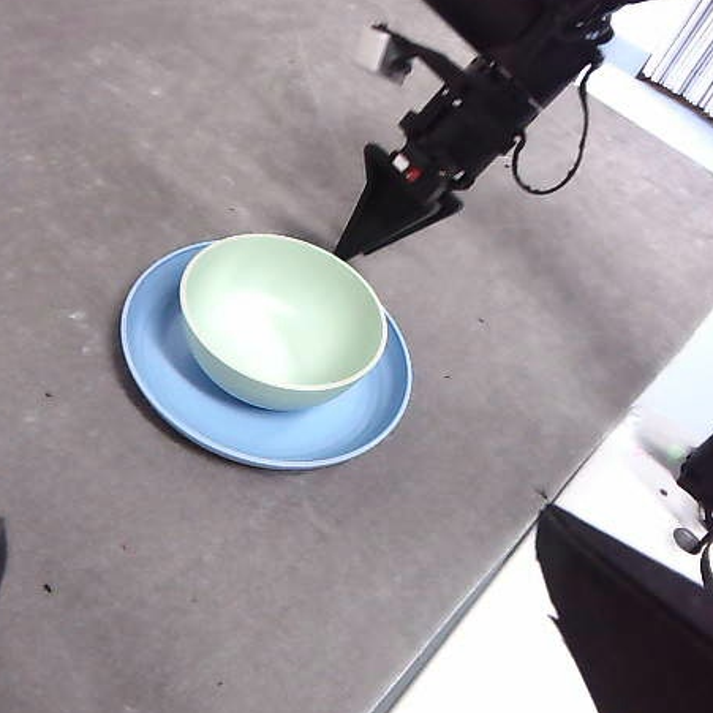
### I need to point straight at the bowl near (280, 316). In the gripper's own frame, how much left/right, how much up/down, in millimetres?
Move the gripper 3 millimetres right and 85 millimetres down.

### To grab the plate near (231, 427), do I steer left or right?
From what I can see, left.

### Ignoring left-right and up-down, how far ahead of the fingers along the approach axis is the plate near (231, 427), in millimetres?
Looks like 304 millimetres.

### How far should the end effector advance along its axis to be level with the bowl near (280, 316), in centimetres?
About 39.4 centimetres, forward only.

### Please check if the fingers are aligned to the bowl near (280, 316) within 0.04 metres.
No

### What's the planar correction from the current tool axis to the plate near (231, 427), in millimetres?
Go 28 millimetres left and 130 millimetres down.

